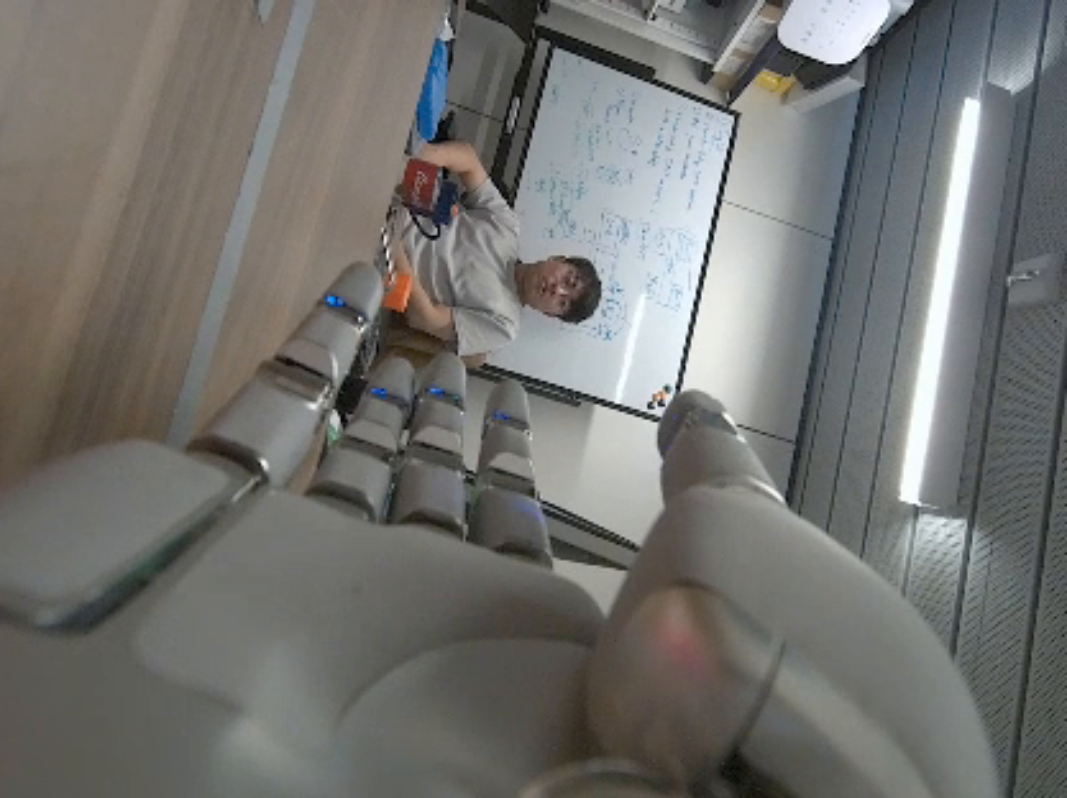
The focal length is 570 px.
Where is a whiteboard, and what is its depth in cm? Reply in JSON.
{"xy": [633, 139], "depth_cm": 215.5}
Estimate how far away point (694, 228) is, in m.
2.140
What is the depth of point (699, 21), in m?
2.367
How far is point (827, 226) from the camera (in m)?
2.550
